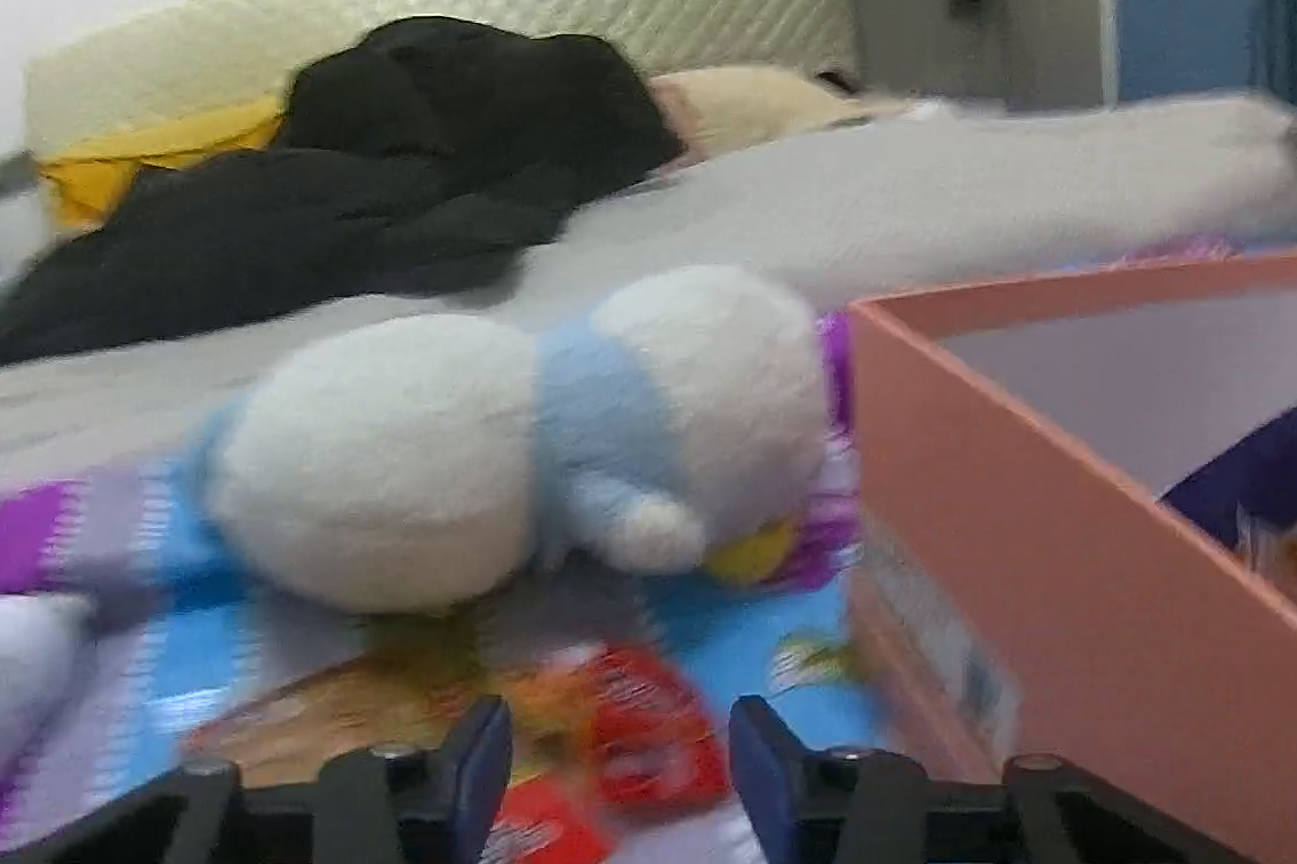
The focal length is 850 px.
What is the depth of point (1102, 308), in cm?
23.4
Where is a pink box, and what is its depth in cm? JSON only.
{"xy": [1026, 416], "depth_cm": 14.2}
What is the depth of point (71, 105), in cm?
134.3
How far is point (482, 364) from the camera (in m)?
0.288
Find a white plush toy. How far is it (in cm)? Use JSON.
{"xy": [405, 463], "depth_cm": 26.7}
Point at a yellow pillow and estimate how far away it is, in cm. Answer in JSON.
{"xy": [87, 180], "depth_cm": 129.3}
